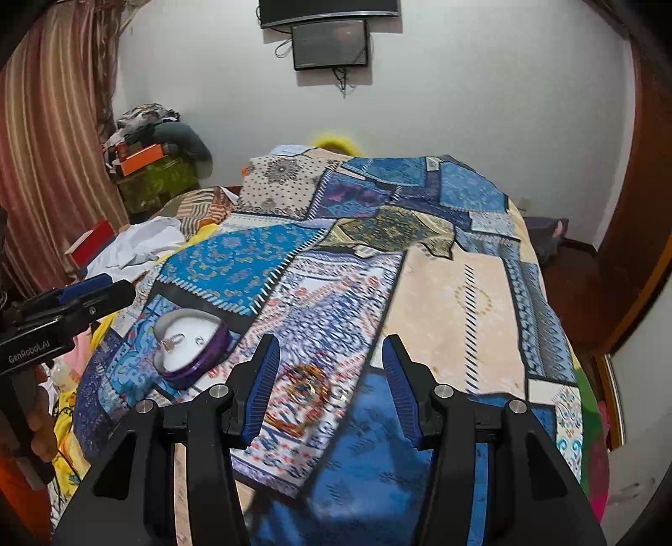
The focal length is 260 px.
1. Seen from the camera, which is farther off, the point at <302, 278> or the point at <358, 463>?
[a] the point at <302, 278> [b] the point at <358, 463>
a
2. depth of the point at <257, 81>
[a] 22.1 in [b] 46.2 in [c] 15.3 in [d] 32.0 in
b
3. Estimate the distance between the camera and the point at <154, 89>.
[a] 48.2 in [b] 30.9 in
a
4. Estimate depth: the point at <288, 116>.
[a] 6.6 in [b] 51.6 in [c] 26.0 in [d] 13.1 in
b
